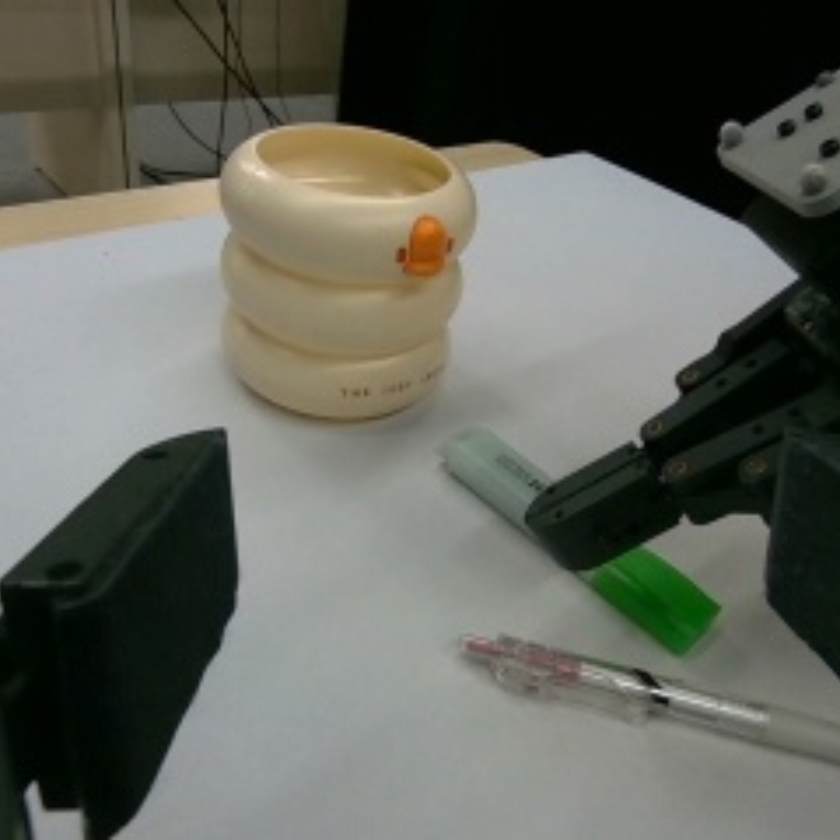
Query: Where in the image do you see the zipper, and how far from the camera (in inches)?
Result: No zipper visible.
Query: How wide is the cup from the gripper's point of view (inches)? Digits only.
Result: 3.7
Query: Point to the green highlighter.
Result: (498, 477)
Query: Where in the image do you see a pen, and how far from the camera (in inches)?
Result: (673, 698), 9.3 in
